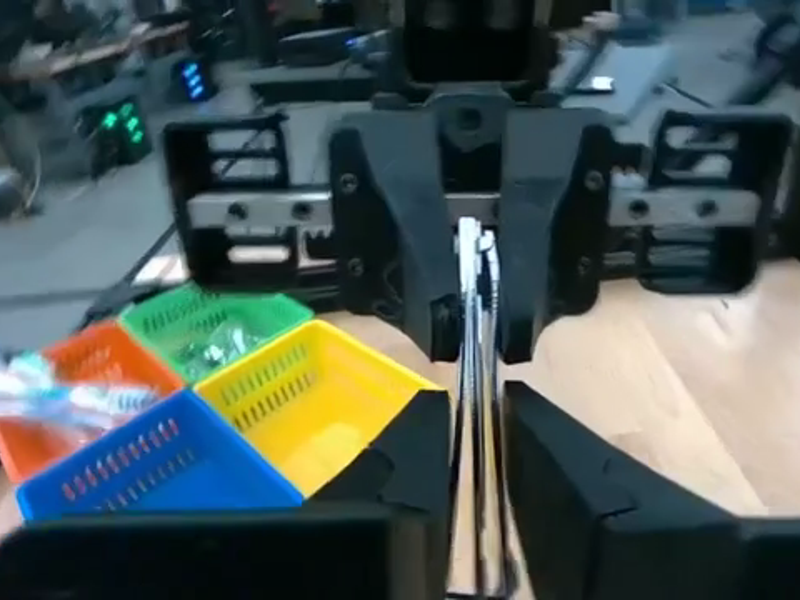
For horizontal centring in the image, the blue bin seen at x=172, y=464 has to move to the right.
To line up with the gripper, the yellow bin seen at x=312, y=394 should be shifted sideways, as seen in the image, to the right.
